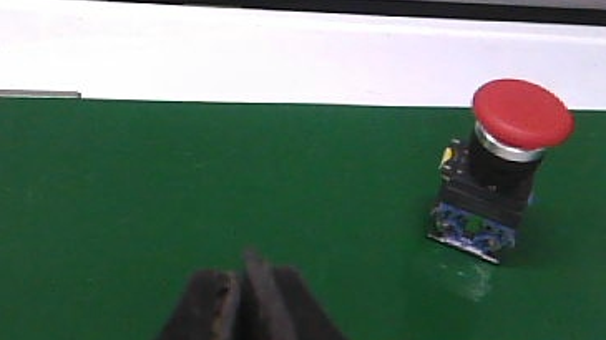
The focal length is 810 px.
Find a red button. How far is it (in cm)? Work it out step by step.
Position in the image: (518, 113)
Edges: (477, 93), (566, 137)
Size in pixels = √((566 - 477)² + (137 - 93)²) = 99 px
Actual size ≈ 3.8 cm
Distance = focal length · actual size / size in pixels = 810 · 3.8 / 99 = 31.1 cm
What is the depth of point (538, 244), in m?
0.367
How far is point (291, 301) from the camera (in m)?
0.105
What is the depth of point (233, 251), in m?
0.347
